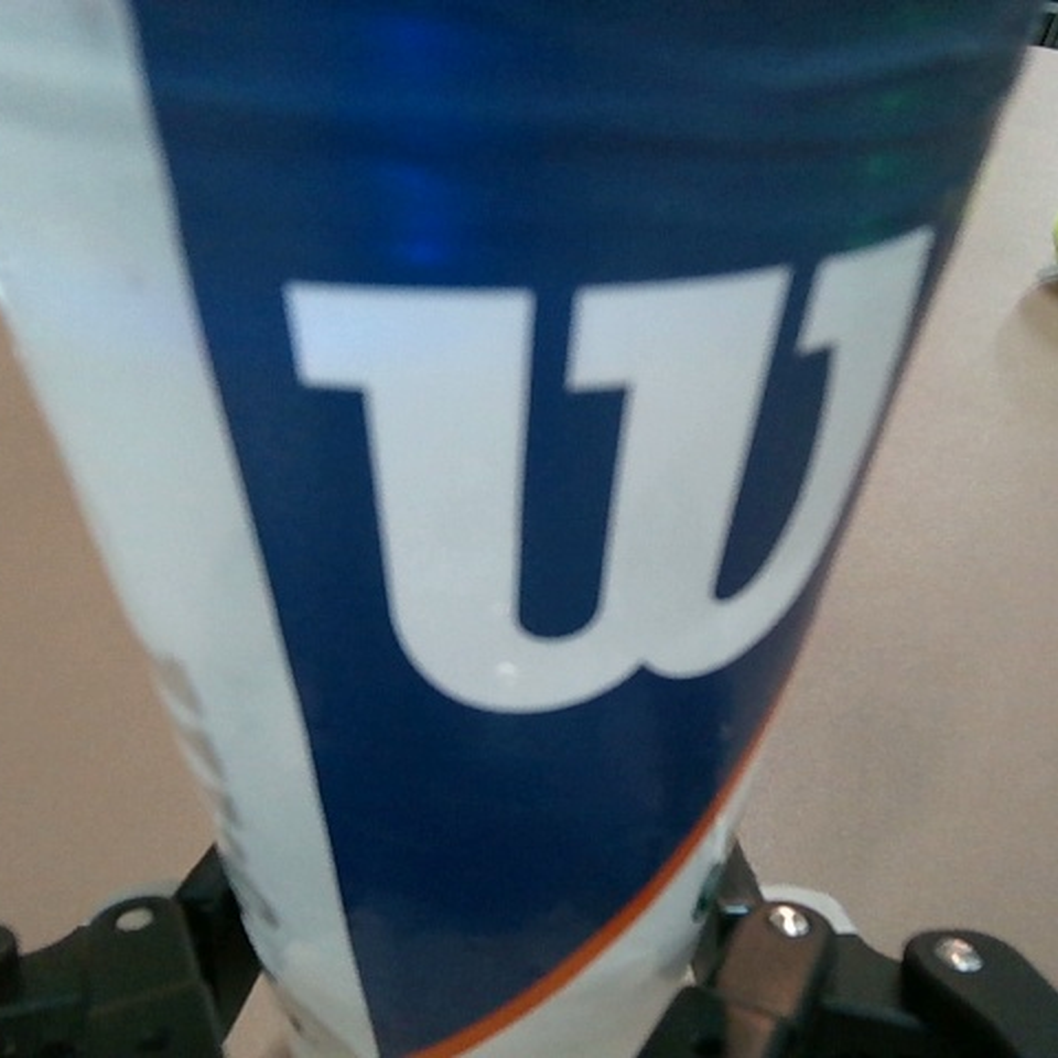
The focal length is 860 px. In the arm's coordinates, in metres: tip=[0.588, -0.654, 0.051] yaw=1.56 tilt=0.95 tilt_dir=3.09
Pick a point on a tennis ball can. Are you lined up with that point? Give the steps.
Tennis ball can: at (466, 336)
Going straight down, the gripper lands at: (484, 967)
Offset right in the picture ≈ -0.001 m
Offset up in the picture ≈ -0.034 m (measured parallel to the ground, though from here the point appears above the landing spot)
Picture right, in the arm's axes = (cos(yaw), sin(yaw)) = (cos(1.56), sin(1.56)) = (0.011, 1.000)
Picture up, in the arm's axes = (-sin(yaw), cos(yaw)) = (-1.000, 0.011)
Move = offset right × picture right + offset up × picture up = -0.001 × (0.011, 1.000) + (-0.034) × (-1.000, 0.011) = (0.034, -0.001) m
New position = tip + move = (0.588, -0.654) + (0.034, -0.001) = (0.622, -0.655) m
Length of the move = √(0.034² + (-0.001)²) = 0.034 m
Lined up (within 0.02 m)? 0.034 ≥ 0.02, so no
